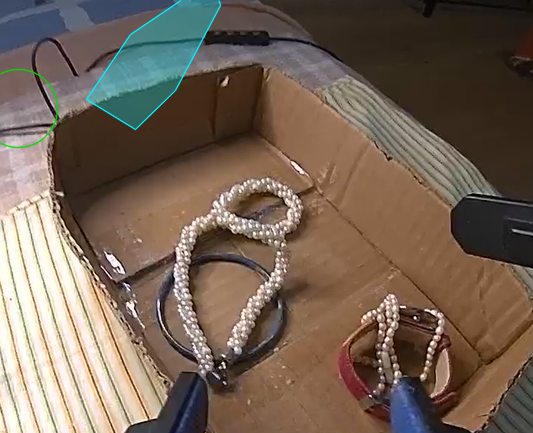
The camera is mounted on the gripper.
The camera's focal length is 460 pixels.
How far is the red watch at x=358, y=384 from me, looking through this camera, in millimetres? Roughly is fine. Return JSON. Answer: {"estimate_mm": 212}
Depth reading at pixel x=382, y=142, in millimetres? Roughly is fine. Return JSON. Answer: {"estimate_mm": 368}
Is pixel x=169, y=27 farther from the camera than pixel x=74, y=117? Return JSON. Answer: {"estimate": true}
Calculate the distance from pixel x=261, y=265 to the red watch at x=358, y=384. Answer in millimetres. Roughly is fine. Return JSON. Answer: {"estimate_mm": 93}
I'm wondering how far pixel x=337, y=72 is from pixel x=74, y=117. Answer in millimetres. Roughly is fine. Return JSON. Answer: {"estimate_mm": 282}
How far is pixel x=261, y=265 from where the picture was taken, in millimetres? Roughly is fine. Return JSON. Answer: {"estimate_mm": 270}
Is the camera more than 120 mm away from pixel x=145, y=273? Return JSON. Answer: {"estimate": true}
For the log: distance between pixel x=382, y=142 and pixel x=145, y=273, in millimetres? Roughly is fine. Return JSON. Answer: {"estimate_mm": 221}
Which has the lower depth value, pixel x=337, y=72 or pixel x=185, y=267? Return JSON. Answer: {"estimate": "pixel x=185, y=267"}
